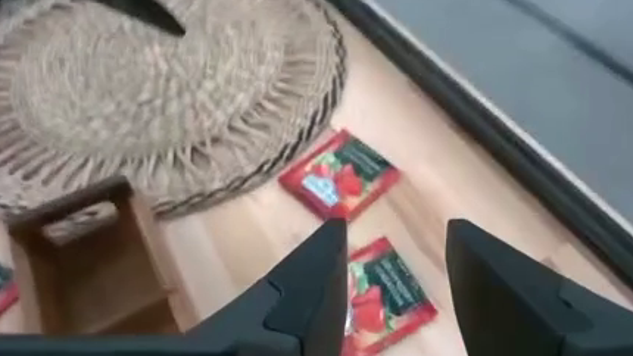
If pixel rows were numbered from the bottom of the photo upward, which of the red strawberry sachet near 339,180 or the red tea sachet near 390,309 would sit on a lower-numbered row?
The red tea sachet.
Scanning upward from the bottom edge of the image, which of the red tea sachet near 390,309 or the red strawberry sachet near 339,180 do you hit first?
The red tea sachet.
